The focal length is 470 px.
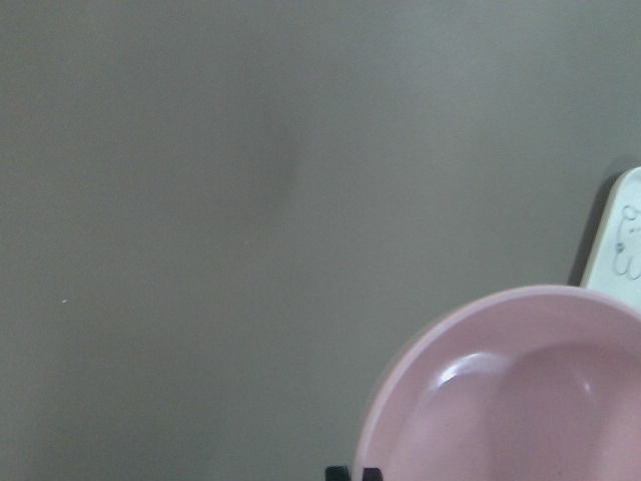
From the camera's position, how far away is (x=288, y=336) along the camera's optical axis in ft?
1.097

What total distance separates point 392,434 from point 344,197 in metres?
0.185

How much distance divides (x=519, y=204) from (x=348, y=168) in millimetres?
159

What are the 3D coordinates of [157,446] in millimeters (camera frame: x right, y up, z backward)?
(-109, -135, -310)

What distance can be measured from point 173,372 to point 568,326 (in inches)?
9.33

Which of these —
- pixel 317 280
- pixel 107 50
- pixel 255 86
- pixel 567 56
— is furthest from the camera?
pixel 567 56

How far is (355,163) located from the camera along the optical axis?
0.339m

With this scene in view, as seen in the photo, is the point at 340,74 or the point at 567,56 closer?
the point at 340,74

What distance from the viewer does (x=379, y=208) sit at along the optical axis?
349 millimetres

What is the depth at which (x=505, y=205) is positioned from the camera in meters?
0.389

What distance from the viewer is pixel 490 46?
0.368 m

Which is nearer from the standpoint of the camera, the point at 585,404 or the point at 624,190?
the point at 585,404

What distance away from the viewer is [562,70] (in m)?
0.395

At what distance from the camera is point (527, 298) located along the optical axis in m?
0.186

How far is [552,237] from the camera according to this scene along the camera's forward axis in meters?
0.409

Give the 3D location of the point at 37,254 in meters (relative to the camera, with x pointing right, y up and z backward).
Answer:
(-0.168, -0.006, -0.275)

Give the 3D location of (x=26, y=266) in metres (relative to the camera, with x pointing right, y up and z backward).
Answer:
(-0.174, -0.013, -0.274)

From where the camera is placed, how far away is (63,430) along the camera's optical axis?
0.951 ft

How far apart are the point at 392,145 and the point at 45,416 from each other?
0.959ft

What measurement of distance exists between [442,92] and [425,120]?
0.026 m

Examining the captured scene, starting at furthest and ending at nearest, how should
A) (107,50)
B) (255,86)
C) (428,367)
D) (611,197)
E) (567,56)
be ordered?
(611,197) → (567,56) → (255,86) → (107,50) → (428,367)

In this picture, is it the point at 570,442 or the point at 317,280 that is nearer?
the point at 570,442

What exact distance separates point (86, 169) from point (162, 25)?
10.0 centimetres
